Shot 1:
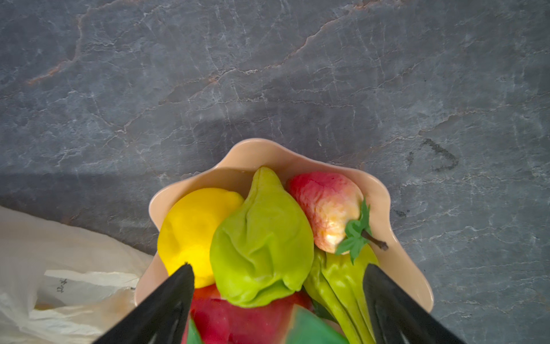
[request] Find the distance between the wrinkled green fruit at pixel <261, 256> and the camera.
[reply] 97 millimetres
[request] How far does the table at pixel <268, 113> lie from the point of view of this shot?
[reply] 210 millimetres
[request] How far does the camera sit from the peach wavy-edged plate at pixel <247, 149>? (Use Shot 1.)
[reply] 153 millimetres
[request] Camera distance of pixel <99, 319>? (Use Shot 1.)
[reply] 172 millimetres
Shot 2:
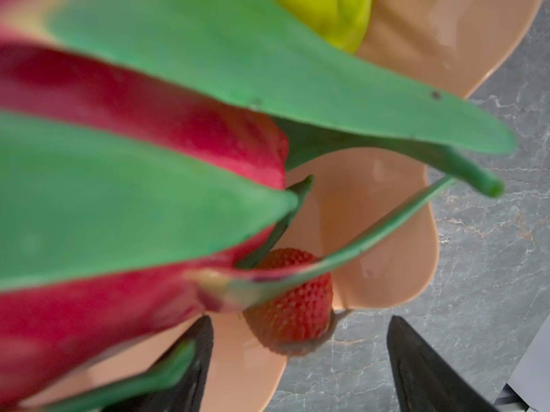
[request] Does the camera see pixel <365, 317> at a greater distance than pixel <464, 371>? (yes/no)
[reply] no
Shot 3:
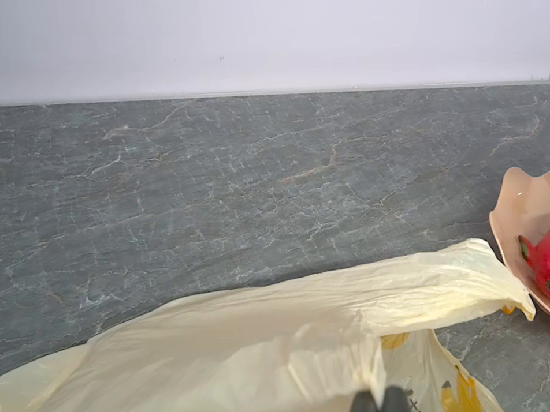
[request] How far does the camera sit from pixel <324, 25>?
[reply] 619 millimetres
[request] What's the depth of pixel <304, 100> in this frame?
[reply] 644 millimetres
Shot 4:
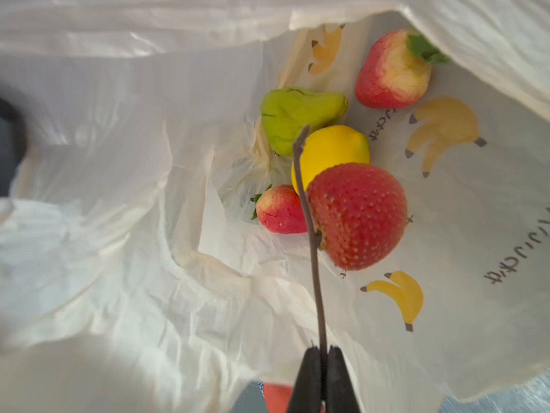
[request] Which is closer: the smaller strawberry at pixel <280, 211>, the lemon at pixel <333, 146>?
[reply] the lemon
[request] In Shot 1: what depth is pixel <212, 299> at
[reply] 153 millimetres
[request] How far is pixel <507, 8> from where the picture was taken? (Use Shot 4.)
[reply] 55 millimetres
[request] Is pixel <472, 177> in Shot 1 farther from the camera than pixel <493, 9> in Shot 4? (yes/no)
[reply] yes
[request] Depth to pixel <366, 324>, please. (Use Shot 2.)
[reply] 192 millimetres
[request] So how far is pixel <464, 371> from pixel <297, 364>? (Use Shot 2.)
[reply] 201 millimetres
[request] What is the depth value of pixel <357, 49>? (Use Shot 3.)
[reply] 650 millimetres
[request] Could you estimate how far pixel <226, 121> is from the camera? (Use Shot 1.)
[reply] 216 millimetres
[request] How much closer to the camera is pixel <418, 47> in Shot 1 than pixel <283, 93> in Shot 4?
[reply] 80 millimetres
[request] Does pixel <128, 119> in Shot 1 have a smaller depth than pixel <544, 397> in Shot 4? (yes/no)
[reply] no
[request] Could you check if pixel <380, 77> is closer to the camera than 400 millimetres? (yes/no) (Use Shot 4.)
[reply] yes
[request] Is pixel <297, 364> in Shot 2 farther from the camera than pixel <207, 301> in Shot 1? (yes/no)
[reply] yes
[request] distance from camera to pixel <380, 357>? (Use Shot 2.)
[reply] 209 millimetres
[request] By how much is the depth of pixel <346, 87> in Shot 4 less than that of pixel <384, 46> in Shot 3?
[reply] 387 millimetres
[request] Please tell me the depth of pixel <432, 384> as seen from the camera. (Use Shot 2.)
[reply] 61 millimetres
